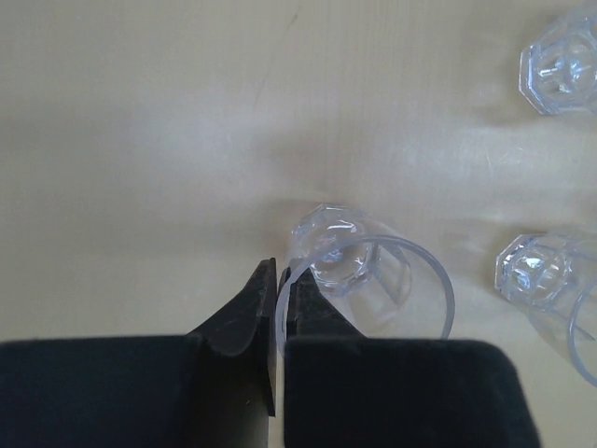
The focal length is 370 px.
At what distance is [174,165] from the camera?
200 mm

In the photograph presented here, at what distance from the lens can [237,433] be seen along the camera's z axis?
0.064 meters

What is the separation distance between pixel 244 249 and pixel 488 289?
0.481 ft

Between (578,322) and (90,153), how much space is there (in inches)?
11.96

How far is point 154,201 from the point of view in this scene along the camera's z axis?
8.02 inches

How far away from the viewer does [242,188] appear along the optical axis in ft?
0.666

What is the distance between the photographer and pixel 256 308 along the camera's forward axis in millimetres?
95

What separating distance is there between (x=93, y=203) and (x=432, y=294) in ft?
0.662

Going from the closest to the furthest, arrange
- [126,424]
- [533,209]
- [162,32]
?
[126,424], [162,32], [533,209]

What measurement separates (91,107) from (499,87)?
0.220 meters

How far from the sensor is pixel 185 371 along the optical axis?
0.127ft

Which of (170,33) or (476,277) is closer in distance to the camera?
(170,33)

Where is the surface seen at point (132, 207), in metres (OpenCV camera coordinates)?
(-0.095, -0.012, 0.204)

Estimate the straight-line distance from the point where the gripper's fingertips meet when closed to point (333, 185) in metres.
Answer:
0.072

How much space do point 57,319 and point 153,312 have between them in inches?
2.29

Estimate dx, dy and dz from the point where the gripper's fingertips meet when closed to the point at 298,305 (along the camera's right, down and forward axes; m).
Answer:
(0.005, 0.004, -0.053)

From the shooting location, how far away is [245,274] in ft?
0.698

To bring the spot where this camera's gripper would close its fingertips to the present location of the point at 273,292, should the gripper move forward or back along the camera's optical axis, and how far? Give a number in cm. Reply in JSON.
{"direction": "back", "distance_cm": 3.6}

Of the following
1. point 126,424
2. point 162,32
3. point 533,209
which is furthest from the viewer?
point 533,209

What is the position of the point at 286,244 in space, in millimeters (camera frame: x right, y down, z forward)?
(-8, 9, 209)

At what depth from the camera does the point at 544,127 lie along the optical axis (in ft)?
0.655

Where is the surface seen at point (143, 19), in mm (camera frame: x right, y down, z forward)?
(-81, -108, 186)

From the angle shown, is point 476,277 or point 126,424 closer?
point 126,424

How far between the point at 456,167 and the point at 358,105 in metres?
0.065

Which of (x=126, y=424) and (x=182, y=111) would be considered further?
(x=182, y=111)

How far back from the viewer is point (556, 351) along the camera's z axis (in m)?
0.226

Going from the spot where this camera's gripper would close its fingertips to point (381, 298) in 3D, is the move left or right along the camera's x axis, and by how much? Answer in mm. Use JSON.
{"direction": "right", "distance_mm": 53}
